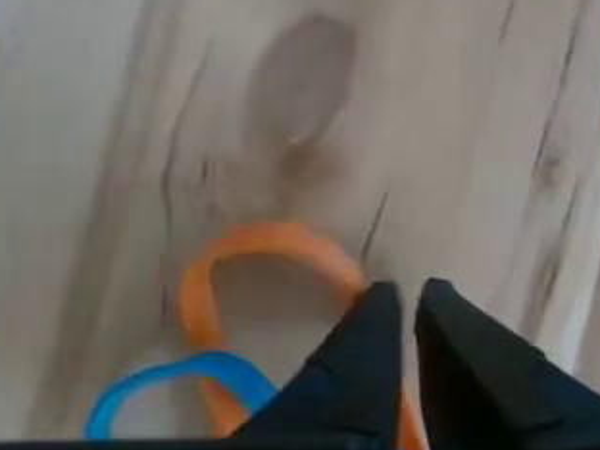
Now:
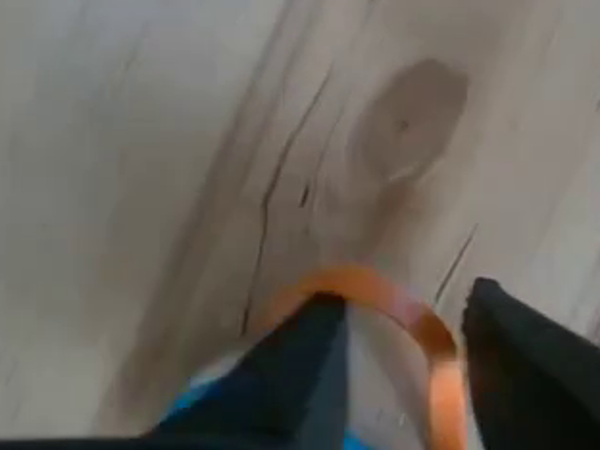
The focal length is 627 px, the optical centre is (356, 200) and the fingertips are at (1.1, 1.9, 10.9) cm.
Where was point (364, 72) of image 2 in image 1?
[244, 38]
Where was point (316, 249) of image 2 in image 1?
[225, 222]
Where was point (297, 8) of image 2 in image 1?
out of view
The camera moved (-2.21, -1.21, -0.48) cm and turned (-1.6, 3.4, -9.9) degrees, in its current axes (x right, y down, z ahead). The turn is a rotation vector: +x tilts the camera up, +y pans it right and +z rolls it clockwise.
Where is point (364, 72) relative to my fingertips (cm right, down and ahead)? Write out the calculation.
Same point in image 1: (244, 38)
Lens distortion: small
Corrected for the turn = (244, 38) rotated by (1.6, -3.4, 9.9) degrees = (236, -3)
Shift in x = 236 - 364 = -128 px
Pixels from centre = 236 - 356 = -120 px
Depth = (focal length × move right - pixels from centre × move ahead) / shift = (627 × (-2.21) - (-120) × (-0.48)) / (-128) = (-1385.67 - 57.6) / (-128) = -1443.27 / (-128) = 11.3 cm
Right of the camera = (x - centre x) × depth / focal length = (364 - 356) × 11.3 / 627 = 0.1 cm
Down from the camera = (y - centre y) × depth / focal length = (72 - 200) × 11.3 / 627 = -2.3 cm
From the fingertips = (right, down, depth) - fingertips = (0.1, -2.3, 11.3) - (1.1, 1.9, 10.9) = (-1.0, -4.2, 0.4) cm
Between the fingers? no
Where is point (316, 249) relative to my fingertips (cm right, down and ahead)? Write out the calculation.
Same point in image 1: (225, 222)
Lens distortion: small
Corrected for the turn = (225, 222) rotated by (1.6, -3.4, 9.9) degrees = (185, 178)
Shift in x = 185 - 316 = -131 px
Pixels from centre = 185 - 356 = -171 px
Depth = (focal length × move right - pixels from centre × move ahead) / shift = (627 × (-2.21) - (-171) × (-0.48)) / (-131) = (-1385.67 - 82.08) / (-131) = -1467.75 / (-131) = 11.2 cm
Right of the camera = (x - centre x) × depth / focal length = (316 - 356) × 11.2 / 627 = -0.7 cm
Down from the camera = (y - centre y) × depth / focal length = (249 - 200) × 11.2 / 627 = 0.9 cm
From the fingertips = (right, down, depth) - fingertips = (-0.7, 0.9, 11.2) - (1.1, 1.9, 10.9) = (-1.8, -1.0, 0.3) cm
Between the fingers? maybe
